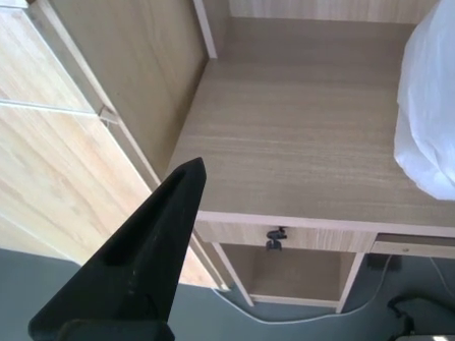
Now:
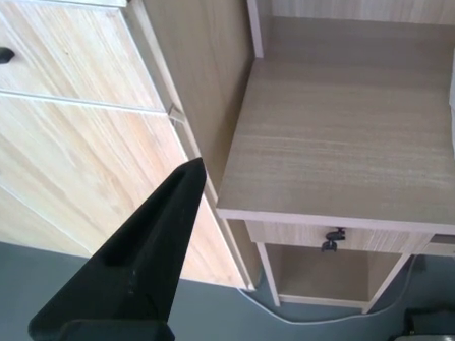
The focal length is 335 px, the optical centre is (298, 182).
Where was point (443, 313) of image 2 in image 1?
[417, 311]
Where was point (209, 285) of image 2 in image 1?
[184, 286]
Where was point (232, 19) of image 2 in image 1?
[177, 21]
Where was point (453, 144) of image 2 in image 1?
[394, 142]
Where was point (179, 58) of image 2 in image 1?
[107, 59]
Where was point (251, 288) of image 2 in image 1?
[225, 288]
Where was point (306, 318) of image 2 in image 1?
[280, 317]
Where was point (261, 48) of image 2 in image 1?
[213, 48]
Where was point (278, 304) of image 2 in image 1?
[252, 304]
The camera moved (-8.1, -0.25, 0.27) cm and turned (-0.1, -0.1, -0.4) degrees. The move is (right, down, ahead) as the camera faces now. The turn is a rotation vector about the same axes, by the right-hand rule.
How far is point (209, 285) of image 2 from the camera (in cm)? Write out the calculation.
Match in image 1: (184, 286)
Lens distortion: small
Corrected for the turn = (184, 286) rotated by (0.1, 0.1, 0.4) degrees = (184, 285)
Parallax in x = 184 - 209 = -25 px
Pixels from centre = 184 - 298 = -114 px
Depth = (focal length · move right - pixels from centre · move ahead) / parallax = (335 · (-8.1) - (-114) · 0.27) / (-25) = (-2713.5 - (-30.78)) / (-25) = -2682.72 / (-25) = 107.3 cm
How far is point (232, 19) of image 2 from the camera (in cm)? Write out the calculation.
Match in image 1: (177, 21)
Lens distortion: small
Corrected for the turn = (177, 21) rotated by (0.1, 0.1, 0.4) degrees = (179, 20)
Parallax in x = 179 - 232 = -53 px
Pixels from centre = 179 - 298 = -119 px
Depth = (focal length · move right - pixels from centre · move ahead) / parallax = (335 · (-8.1) - (-119) · 0.27) / (-53) = (-2713.5 - (-32.13)) / (-53) = -2681.37 / (-53) = 50.6 cm
